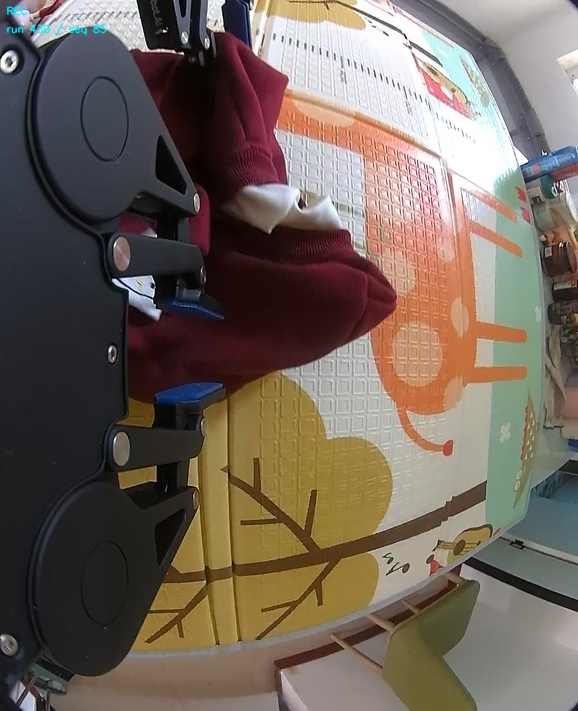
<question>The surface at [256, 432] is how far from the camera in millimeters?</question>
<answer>276 mm</answer>
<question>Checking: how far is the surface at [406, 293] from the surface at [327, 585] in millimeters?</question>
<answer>335 mm</answer>
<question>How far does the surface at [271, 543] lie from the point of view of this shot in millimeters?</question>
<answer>278 mm</answer>
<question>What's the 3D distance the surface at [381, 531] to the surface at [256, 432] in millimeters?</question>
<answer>195 mm</answer>
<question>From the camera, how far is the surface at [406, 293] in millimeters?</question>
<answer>346 mm</answer>
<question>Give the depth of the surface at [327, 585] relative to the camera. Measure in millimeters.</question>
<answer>303 mm</answer>
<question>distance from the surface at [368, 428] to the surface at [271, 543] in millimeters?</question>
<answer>148 mm</answer>
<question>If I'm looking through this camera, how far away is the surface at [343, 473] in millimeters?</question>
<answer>309 mm</answer>
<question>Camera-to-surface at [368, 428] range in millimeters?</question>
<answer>321 mm</answer>
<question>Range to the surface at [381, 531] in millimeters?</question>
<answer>330 mm</answer>
